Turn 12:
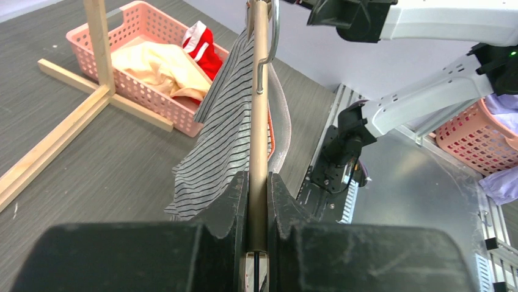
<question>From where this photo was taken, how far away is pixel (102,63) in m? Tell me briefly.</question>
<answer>The camera's distance to pixel (102,63) comes out to 0.441 m.</answer>
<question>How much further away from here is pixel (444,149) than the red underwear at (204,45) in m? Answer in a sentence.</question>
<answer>Seen from the camera, pixel (444,149) lies further off than the red underwear at (204,45) by about 0.246 m.</answer>
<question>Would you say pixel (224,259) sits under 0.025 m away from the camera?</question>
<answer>no</answer>
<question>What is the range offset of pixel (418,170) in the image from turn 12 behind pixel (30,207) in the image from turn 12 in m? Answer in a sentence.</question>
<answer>Relative to pixel (30,207) in the image from turn 12, pixel (418,170) in the image from turn 12 is further back by 0.366 m.</answer>
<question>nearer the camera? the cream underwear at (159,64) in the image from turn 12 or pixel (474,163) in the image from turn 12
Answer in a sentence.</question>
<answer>Of the cream underwear at (159,64) in the image from turn 12 and pixel (474,163) in the image from turn 12, nearest the camera position is the cream underwear at (159,64) in the image from turn 12.</answer>
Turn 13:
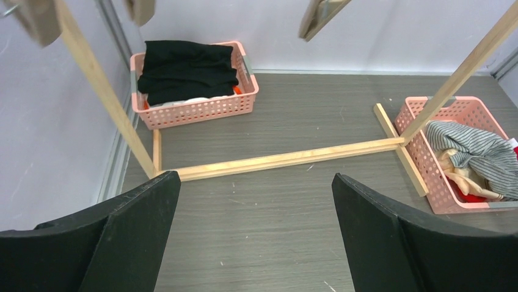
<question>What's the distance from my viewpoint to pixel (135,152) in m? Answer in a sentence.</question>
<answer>In this image, the depth of pixel (135,152) is roughly 0.457 m.</answer>
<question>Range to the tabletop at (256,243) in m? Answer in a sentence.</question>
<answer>In camera coordinates, the tabletop at (256,243) has a depth of 0.530 m.</answer>
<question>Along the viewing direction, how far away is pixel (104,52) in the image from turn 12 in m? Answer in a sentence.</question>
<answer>From where the picture was taken, pixel (104,52) in the image from turn 12 is about 0.421 m away.</answer>
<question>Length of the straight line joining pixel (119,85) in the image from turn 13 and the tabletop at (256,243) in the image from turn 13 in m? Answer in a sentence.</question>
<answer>As the crow flies, pixel (119,85) in the image from turn 13 to the tabletop at (256,243) in the image from turn 13 is 0.547 m.</answer>
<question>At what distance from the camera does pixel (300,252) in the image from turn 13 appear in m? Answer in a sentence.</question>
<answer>Measured from the camera, pixel (300,252) in the image from turn 13 is 0.526 m away.</answer>
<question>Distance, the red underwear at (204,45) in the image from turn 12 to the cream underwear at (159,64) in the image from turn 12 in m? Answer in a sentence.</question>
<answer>The direct distance between the red underwear at (204,45) in the image from turn 12 and the cream underwear at (159,64) in the image from turn 12 works out to 0.124 m.</answer>
